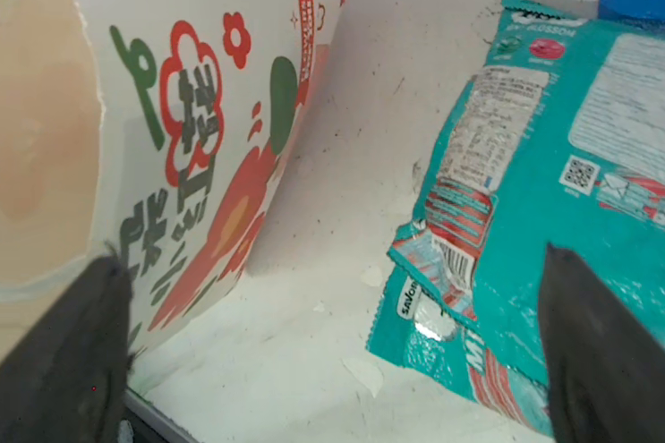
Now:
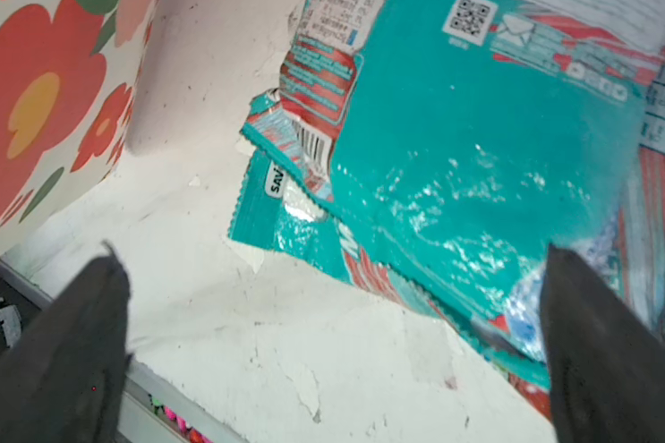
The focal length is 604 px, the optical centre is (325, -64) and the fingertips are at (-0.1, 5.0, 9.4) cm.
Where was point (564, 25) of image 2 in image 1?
[650, 185]
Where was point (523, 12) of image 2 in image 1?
[619, 173]
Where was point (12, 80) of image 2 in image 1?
[234, 199]
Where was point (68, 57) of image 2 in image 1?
[255, 186]
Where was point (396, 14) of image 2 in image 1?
[522, 167]
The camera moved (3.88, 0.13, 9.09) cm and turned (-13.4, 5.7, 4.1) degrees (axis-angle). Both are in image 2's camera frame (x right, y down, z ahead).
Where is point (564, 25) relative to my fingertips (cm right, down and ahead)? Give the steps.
In image 1: (650, 185)
Lens distortion: small, but non-square pixels can throw off triangulation
Depth by eye ~ 15.7 cm
Right of the camera = (x - centre x) * depth / focal length = (564 - 325) * 15.7 / 604 = 6.2 cm
Down from the camera = (y - centre y) * depth / focal length = (25 - (-64)) * 15.7 / 604 = 2.3 cm
Offset = (right, down, depth) - fingertips = (6.2, 2.3, 15.7) - (-0.1, 5.0, 9.4) = (6.3, -2.7, 6.3) cm
Between the fingers? no
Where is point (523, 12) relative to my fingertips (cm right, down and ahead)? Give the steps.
In image 1: (619, 173)
Lens distortion: small
With the camera's turn undone = (619, 173) rotated by (13.4, -5.7, -4.1) degrees = (544, -2)
Disparity in x = 544 - 523 = 21 px
Pixels from centre = 544 - 325 = 219 px
Depth = (focal length * move right - pixels from centre * move ahead) / disparity = (604 * 3.88 - 219 * 9.09) / 21 = (2343.52 - 1990.71) / 21 = 352.81 / 21 = 16.8 cm
Right of the camera = (x - centre x) * depth / focal length = (523 - 325) * 16.8 / 604 = 5.5 cm
Down from the camera = (y - centre y) * depth / focal length = (12 - (-64)) * 16.8 / 604 = 2.1 cm
Offset = (right, down, depth) - fingertips = (5.5, 2.1, 16.8) - (-0.1, 5.0, 9.4) = (5.6, -2.9, 7.4) cm
Between the fingers? no
